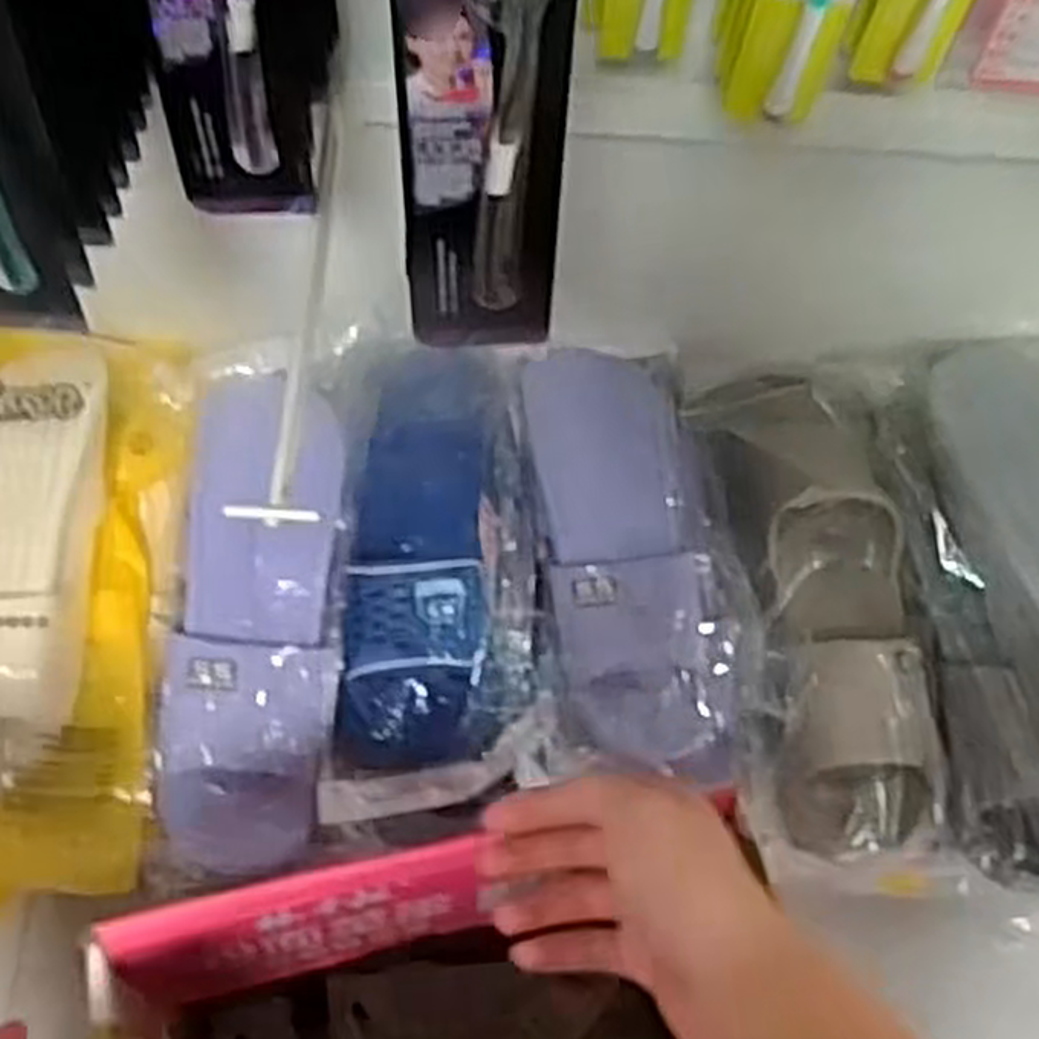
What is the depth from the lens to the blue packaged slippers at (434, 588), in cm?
84.0
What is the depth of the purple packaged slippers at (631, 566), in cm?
87.6
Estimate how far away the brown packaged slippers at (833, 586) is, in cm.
87.4
